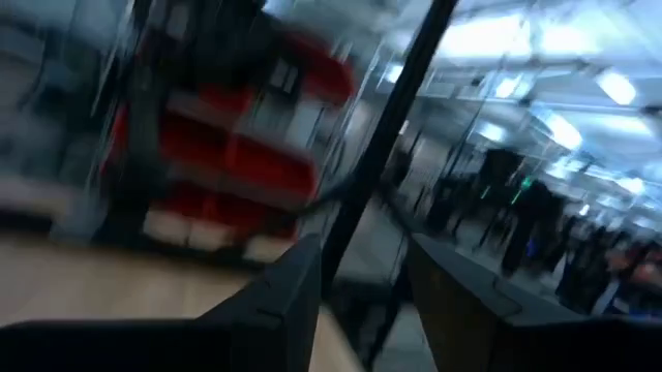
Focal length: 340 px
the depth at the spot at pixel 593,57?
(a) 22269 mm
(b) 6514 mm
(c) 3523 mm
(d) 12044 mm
c
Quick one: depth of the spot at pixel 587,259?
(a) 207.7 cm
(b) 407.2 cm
b
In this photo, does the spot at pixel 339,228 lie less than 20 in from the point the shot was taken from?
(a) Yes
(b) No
b
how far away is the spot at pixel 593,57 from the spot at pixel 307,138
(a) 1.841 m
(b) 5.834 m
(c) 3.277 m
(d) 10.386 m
c
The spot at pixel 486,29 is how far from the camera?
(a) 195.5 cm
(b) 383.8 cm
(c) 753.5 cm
b
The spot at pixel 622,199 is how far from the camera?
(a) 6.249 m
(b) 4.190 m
b
